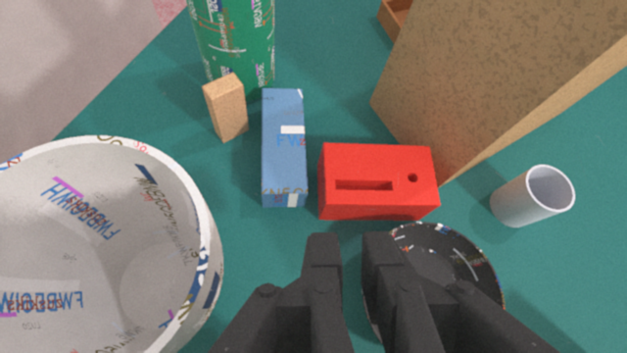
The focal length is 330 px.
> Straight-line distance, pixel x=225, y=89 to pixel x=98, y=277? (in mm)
129
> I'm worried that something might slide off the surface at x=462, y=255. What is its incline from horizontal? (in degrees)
65
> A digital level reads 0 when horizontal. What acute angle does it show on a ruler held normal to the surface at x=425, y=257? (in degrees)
90
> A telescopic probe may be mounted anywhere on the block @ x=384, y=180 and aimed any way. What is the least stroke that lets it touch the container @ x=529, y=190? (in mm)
58
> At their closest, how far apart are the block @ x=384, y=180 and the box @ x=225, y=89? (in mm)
59
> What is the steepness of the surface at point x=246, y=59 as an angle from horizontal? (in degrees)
90
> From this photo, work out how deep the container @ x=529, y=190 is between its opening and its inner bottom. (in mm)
36
